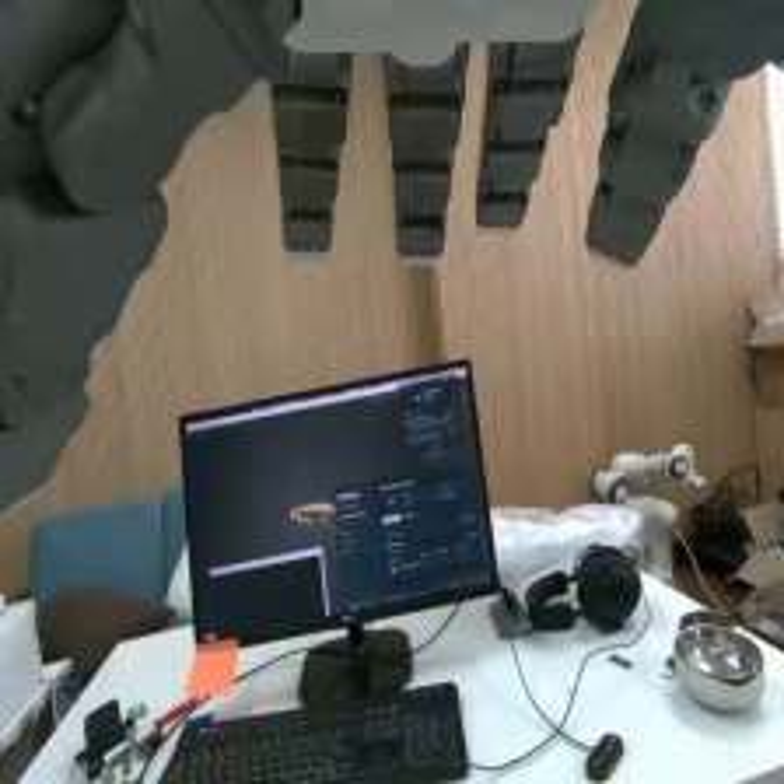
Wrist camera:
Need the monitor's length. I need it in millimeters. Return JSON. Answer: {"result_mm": 534}
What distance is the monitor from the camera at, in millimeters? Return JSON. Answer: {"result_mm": 877}
